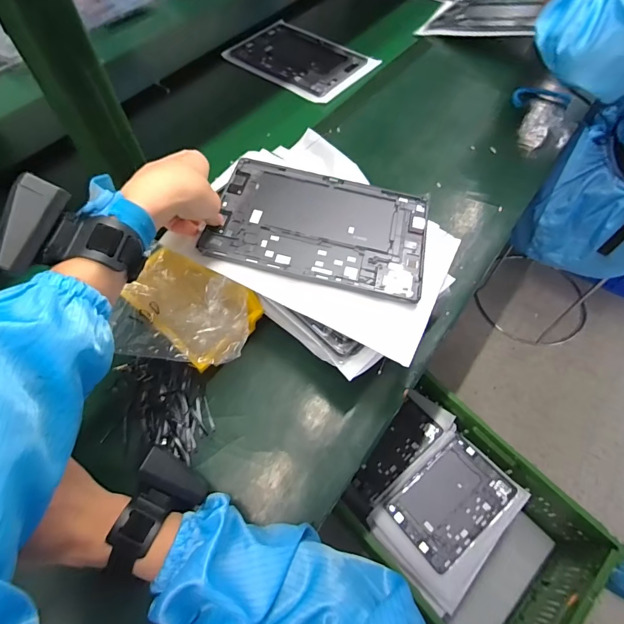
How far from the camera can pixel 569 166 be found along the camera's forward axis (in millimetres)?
848

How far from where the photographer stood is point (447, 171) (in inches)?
25.24

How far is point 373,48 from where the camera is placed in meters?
0.844

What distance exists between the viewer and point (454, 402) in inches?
37.71

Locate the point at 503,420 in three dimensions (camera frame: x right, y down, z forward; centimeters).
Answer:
(59.2, 33.5, 117.7)

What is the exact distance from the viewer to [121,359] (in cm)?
46.5

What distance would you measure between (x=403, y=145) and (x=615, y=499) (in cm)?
113.4

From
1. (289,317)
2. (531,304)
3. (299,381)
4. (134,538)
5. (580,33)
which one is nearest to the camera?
(134,538)

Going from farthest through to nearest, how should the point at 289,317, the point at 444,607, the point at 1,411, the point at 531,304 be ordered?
1. the point at 531,304
2. the point at 444,607
3. the point at 289,317
4. the point at 1,411

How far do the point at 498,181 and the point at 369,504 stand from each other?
71.3cm

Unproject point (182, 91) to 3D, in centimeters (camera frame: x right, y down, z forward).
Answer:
(-26.2, -44.4, 76.8)

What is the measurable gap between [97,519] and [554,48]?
0.830 meters

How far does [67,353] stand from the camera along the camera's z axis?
243 millimetres

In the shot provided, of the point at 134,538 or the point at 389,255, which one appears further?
the point at 389,255

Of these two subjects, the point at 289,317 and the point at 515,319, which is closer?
the point at 289,317

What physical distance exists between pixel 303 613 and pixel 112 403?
0.297m

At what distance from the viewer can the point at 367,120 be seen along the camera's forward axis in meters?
0.709

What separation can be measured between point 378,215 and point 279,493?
1.129 feet

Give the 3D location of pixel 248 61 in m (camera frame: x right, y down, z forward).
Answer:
(-0.136, -0.540, 0.819)

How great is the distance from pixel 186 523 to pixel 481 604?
93.3 cm

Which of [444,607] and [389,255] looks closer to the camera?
[389,255]

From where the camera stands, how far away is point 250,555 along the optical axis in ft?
1.056

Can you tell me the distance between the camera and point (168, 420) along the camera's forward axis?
43.3cm
